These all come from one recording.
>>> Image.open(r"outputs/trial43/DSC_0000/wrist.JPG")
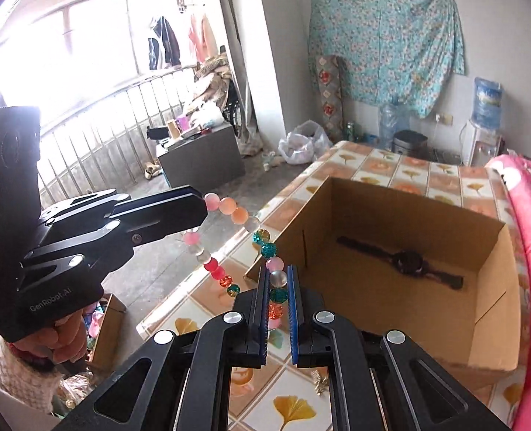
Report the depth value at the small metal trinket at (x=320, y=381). 21.1 cm.
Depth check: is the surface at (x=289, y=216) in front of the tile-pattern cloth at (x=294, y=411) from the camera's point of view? No.
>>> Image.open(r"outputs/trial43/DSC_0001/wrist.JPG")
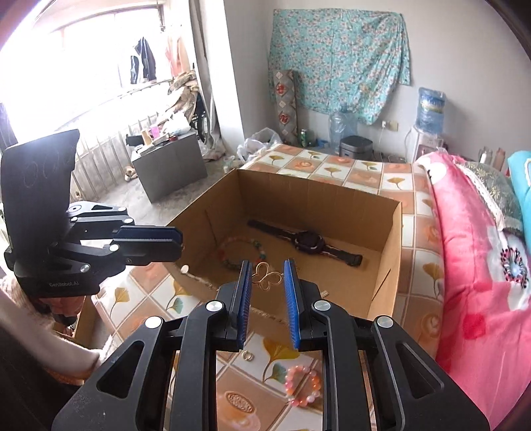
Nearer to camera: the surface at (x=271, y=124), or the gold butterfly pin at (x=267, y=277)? The gold butterfly pin at (x=267, y=277).
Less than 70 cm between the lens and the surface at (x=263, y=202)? Yes.
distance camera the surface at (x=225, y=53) 124.5 cm.
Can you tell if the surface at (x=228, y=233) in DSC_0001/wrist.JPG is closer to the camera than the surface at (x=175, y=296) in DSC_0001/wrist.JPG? No.
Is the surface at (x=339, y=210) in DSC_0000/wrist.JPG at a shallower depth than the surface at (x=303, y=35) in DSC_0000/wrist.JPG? Yes.
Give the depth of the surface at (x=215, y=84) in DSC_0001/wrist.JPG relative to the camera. 148.4 cm.
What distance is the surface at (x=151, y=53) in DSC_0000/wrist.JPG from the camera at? 161.1 cm.
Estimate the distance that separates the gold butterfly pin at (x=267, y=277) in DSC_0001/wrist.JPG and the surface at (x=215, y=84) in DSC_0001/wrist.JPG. 180.2 cm.
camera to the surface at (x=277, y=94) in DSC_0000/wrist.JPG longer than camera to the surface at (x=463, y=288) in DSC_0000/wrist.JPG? Yes.
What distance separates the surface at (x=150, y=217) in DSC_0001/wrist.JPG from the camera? 132.3 cm.
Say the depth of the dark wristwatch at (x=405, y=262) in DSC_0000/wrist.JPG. 29.6 cm.
